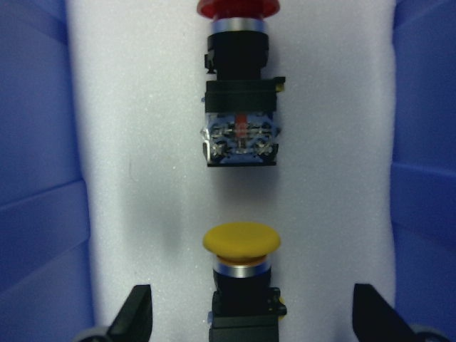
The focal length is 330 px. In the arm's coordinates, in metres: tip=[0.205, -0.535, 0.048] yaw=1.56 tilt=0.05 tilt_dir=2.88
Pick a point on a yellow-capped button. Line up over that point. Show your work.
Yellow-capped button: at (236, 241)
Where the gripper would land: (255, 290)
Gap right in the picture ≈ -0.008 m
Gap up in the picture ≈ 0.023 m
Picture right, in the arm's axes = (cos(yaw), sin(yaw)) = (cos(1.56), sin(1.56)) = (0.011, 1.000)
Picture up, in the arm's axes = (-sin(yaw), cos(yaw)) = (-1.000, 0.011)
Move = gap right × picture right + gap up × picture up = -0.008 × (0.011, 1.000) + 0.023 × (-1.000, 0.011) = (-0.023, -0.008) m
Goal = tip + move = (0.205, -0.535) + (-0.023, -0.008) = (0.182, -0.543) m
Length of the move = √((-0.023)² + (-0.008)²) = 0.024 m
Lined up before moving (within 0.02 m)? 0.024 ≥ 0.02, so no
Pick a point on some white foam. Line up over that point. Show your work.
White foam: at (157, 199)
Where the gripper would land: (255, 290)
Gap right in the picture ≈ -0.051 m
Gap up in the picture ≈ 0.041 m
Picture right, in the arm's axes = (cos(yaw), sin(yaw)) = (cos(1.56), sin(1.56)) = (0.011, 1.000)
Picture up, in the arm's axes = (-sin(yaw), cos(yaw)) = (-1.000, 0.011)
Move = gap right × picture right + gap up × picture up = -0.051 × (0.011, 1.000) + 0.041 × (-1.000, 0.011) = (-0.042, -0.051) m
Goal = tip + move = (0.205, -0.535) + (-0.042, -0.051) = (0.163, -0.586) m
Length of the move = √((-0.042)² + (-0.051)²) = 0.066 m
Lined up before moving (within 0.02 m)? 0.066 ≥ 0.02, so no
